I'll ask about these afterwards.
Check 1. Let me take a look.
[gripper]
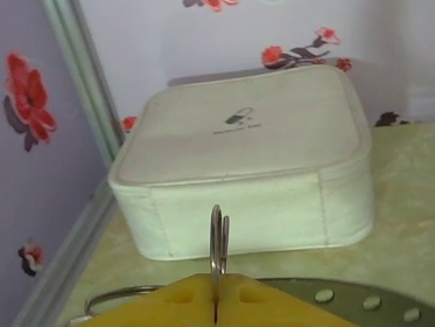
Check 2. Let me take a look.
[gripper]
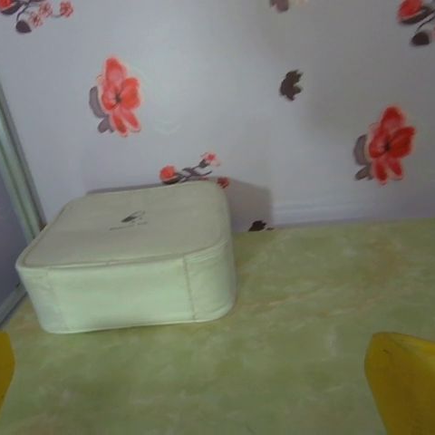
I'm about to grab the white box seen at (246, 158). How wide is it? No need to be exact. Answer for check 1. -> Best guess: 249 mm.
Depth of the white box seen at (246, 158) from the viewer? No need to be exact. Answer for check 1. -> It's roughly 432 mm from the lens.
